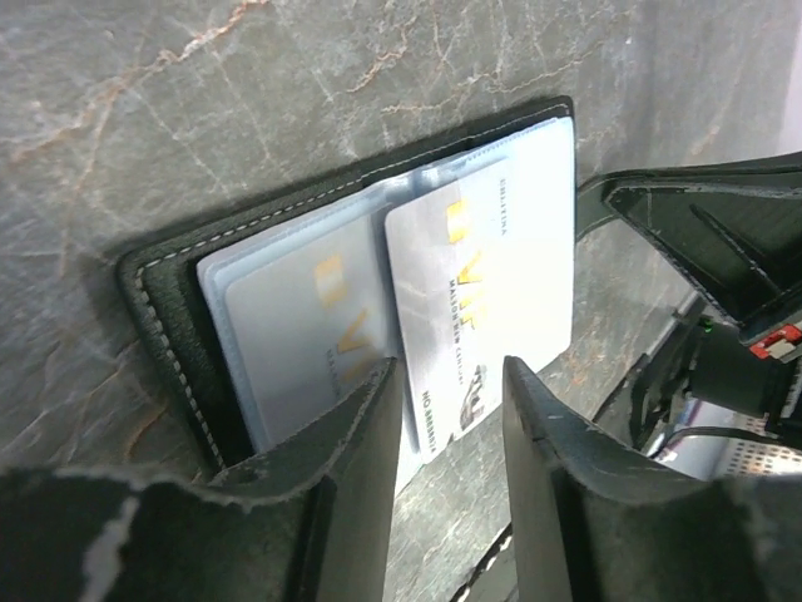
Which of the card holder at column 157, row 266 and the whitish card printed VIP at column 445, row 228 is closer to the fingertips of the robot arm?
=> the whitish card printed VIP
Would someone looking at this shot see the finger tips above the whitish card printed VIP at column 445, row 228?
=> no
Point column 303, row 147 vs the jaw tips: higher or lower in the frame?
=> higher
